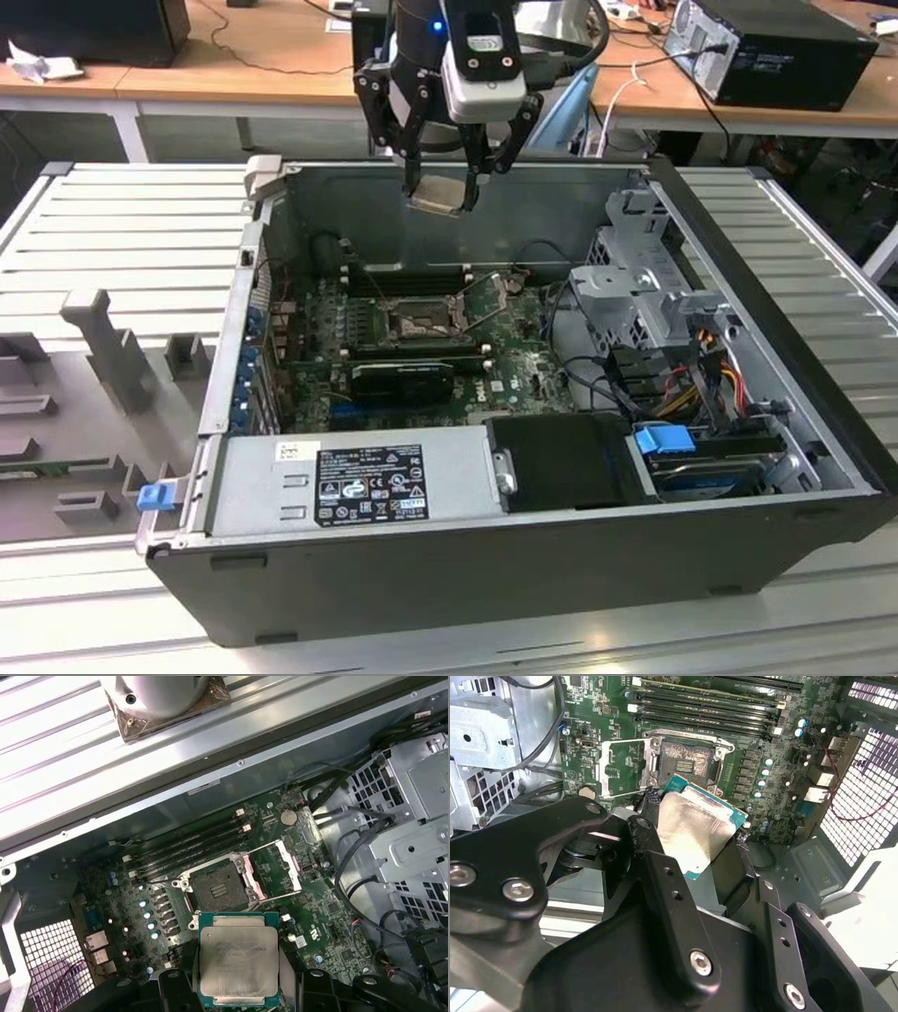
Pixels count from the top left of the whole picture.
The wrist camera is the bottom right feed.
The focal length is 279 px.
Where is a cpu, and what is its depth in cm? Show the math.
Position in the image: (695, 833)
Opposite edges: (661, 797), (721, 850)
Size in the image = √((721 − 661)² + (850 − 797)²) = 80 px
Actual size ≈ 4.1 cm
Depth = focal length × actual size ÷ size in the image = 279 × 4.1 ÷ 80 = 14.3 cm
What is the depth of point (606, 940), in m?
0.065
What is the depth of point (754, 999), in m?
0.068
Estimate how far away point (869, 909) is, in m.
0.249
